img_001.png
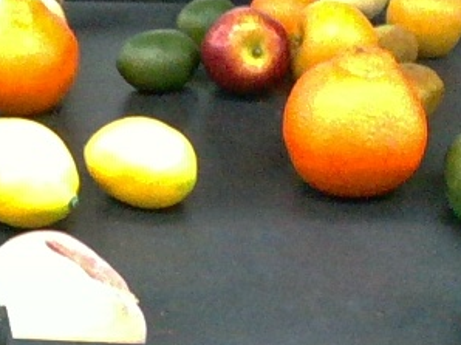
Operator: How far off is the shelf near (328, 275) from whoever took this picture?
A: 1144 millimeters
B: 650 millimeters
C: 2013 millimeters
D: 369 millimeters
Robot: D
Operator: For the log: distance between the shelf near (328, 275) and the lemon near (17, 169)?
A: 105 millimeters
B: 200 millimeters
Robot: B
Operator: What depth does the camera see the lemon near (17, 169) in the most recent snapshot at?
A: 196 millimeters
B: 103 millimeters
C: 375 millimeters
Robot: C
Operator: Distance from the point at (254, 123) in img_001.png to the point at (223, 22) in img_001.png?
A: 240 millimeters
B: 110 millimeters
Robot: B
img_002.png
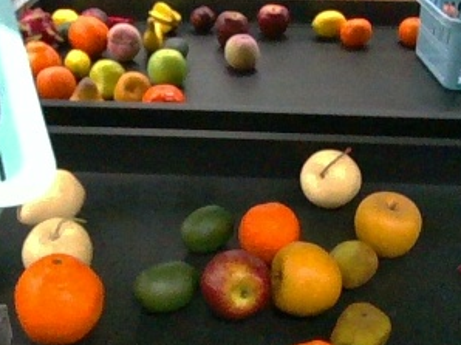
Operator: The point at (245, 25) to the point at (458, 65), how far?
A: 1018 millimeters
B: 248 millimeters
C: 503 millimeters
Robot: C
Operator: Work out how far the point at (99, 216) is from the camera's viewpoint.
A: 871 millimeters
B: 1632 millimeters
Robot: A
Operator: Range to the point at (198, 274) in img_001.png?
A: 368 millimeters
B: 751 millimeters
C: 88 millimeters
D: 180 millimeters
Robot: A
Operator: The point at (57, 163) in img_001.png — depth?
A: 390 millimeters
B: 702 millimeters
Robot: A
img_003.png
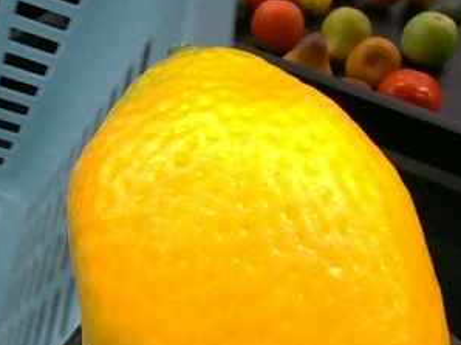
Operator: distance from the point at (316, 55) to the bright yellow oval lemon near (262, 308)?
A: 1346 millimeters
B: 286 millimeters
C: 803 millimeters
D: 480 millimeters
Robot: C
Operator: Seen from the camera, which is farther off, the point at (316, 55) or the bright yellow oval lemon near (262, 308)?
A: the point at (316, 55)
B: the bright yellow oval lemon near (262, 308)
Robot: A
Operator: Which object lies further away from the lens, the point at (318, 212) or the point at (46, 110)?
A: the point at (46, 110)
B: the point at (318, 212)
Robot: A
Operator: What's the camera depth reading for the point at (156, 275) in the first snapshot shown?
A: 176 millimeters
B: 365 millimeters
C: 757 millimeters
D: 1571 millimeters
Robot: B
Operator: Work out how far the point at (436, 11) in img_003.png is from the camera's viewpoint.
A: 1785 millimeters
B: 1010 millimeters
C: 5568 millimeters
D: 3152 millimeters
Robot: B
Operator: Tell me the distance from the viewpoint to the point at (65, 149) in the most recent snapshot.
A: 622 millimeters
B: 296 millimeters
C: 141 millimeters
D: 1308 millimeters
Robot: B
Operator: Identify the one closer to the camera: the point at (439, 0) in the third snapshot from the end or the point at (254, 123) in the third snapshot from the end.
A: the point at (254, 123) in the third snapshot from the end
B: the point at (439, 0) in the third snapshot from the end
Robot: A
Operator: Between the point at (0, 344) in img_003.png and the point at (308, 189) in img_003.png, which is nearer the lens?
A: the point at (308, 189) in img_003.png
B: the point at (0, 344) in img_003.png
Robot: A
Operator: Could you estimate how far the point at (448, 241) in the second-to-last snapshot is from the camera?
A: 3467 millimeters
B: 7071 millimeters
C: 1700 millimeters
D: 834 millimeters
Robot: D
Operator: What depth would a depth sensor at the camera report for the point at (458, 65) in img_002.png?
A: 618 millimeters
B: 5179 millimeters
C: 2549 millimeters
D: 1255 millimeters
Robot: D
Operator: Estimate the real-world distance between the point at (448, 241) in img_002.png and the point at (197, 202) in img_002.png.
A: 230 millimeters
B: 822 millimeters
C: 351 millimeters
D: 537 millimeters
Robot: C
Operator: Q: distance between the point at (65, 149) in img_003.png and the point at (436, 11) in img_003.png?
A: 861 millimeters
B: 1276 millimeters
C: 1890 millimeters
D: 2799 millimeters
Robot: A
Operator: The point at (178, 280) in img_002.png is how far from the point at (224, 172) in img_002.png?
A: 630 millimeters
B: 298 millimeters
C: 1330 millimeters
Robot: B
